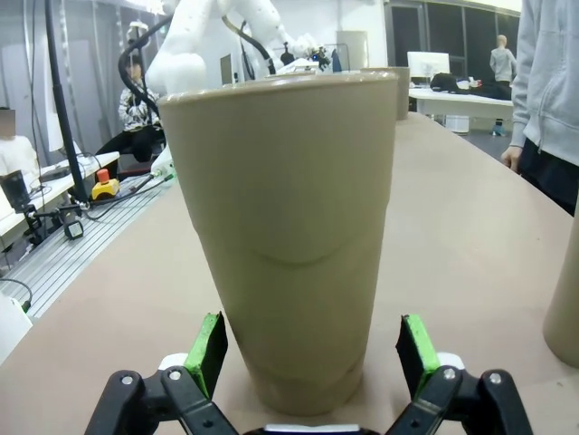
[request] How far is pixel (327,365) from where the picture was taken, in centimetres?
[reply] 13.2
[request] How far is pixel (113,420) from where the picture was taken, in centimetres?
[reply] 6.7
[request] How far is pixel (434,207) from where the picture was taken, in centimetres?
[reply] 37.1
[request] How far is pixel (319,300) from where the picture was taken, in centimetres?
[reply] 11.0
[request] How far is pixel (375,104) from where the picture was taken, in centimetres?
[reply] 8.3
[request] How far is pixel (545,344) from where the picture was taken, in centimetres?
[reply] 16.6
